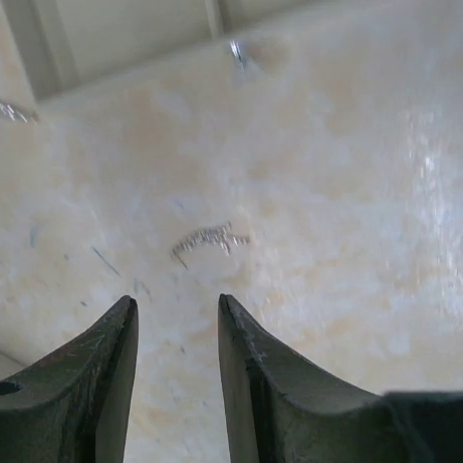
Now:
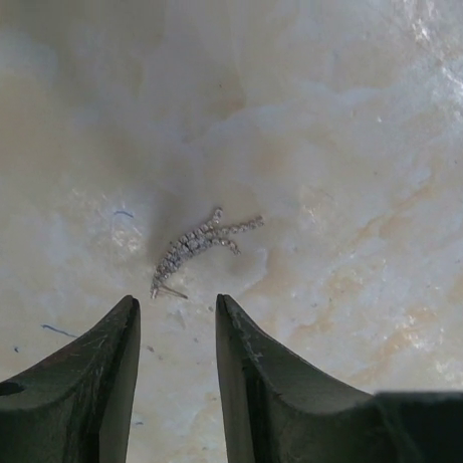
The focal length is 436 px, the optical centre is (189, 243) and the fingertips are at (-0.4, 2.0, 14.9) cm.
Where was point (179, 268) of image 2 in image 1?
[192, 248]
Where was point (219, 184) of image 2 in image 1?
[233, 210]
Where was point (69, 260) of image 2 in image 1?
[134, 216]
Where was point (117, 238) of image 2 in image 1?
[167, 215]
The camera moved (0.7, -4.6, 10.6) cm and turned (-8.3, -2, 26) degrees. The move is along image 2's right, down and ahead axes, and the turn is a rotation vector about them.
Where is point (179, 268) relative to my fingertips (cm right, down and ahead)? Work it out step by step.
Match in image 1: (192, 248)
Lens distortion: small
With the camera's turn undone = (192, 248) rotated by (8.3, 2, -26) degrees = (195, 181)
Parallax in y = 181 − 268 = -87 px
Pixels from centre = 181 − 243 = -62 px
Depth = (focal length × move down − pixels from centre × move ahead) ÷ parallax = (436 × (-4.6) − (-62) × 10.6) ÷ (-87) = (-2005.6 − (-657.2)) ÷ (-87) = -1348.4 ÷ (-87) = 15.5 cm
Right of the camera = (x − centre x) × depth ÷ focal length = (179 − 189) × 15.5 ÷ 436 = -0.4 cm
Down from the camera = (y − centre y) × depth ÷ focal length = (268 − 243) × 15.5 ÷ 436 = 0.9 cm
Offset = (right, down, depth) − fingertips = (-0.4, 0.9, 15.5) − (-0.4, 2.0, 14.9) = (0.0, -1.1, 0.6) cm
Would the fingertips close on that exact spot? maybe
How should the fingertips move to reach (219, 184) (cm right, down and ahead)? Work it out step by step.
Match in image 1: (233, 210)
Lens distortion: small
With the camera's turn undone = (233, 210) rotated by (8.3, 2, -26) degrees = (215, 127)
Parallax in y = 127 − 184 = -57 px
Pixels from centre = 127 − 243 = -116 px
Depth = (focal length × move down − pixels from centre × move ahead) ÷ parallax = (436 × (-4.6) − (-116) × 10.6) ÷ (-57) = (-2005.6 − (-1229.6)) ÷ (-57) = -776 ÷ (-57) = 13.6 cm
Right of the camera = (x − centre x) × depth ÷ focal length = (219 − 189) × 13.6 ÷ 436 = 0.9 cm
Down from the camera = (y − centre y) × depth ÷ focal length = (184 − 243) × 13.6 ÷ 436 = -1.8 cm
Offset = (right, down, depth) − fingertips = (0.9, -1.8, 13.6) − (-0.4, 2.0, 14.9) = (1.3, -3.8, -1.3) cm
Would the fingertips close on that exact spot? no
